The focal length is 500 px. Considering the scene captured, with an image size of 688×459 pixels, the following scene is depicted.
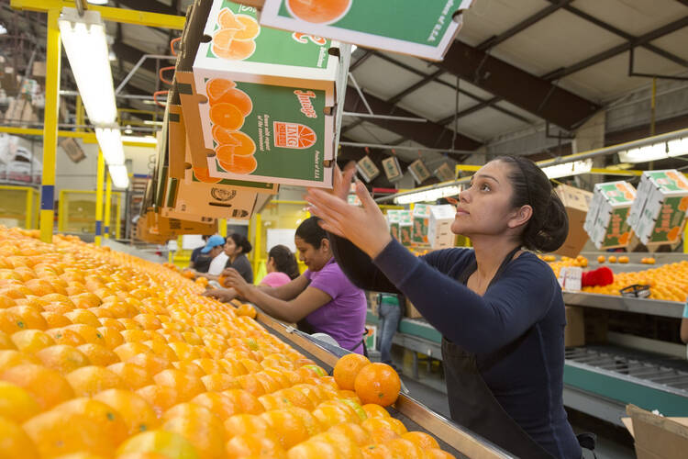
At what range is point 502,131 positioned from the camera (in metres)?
13.7

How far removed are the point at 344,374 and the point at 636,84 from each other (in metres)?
10.5

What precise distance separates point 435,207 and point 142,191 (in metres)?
8.15

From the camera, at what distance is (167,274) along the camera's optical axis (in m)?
4.78

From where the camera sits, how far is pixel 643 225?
4.49 metres

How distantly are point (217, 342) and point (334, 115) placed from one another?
0.84 m

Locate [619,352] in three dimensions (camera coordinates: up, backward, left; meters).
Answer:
(-1.16, -4.69, -2.59)

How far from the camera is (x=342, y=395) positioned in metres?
1.47

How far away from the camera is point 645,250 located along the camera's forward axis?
697cm

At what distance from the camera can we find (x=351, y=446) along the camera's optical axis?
3.01 feet

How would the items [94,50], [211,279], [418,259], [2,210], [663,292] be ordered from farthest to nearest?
[2,210] > [211,279] > [663,292] > [94,50] > [418,259]

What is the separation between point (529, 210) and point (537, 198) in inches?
1.8

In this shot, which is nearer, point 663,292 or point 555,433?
point 555,433

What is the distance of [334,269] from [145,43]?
1402cm

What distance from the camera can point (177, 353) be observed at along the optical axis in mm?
1363

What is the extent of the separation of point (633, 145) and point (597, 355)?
1929 millimetres

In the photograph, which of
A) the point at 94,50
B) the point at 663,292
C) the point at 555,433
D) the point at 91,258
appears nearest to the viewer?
the point at 555,433

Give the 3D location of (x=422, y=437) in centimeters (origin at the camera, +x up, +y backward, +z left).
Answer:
(-48, -115, -18)

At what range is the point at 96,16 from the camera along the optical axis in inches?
97.8

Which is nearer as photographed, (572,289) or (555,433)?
(555,433)

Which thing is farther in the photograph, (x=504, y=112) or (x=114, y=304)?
(x=504, y=112)

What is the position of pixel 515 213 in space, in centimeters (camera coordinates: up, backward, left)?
(5, -155, -53)

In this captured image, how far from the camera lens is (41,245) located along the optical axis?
310cm
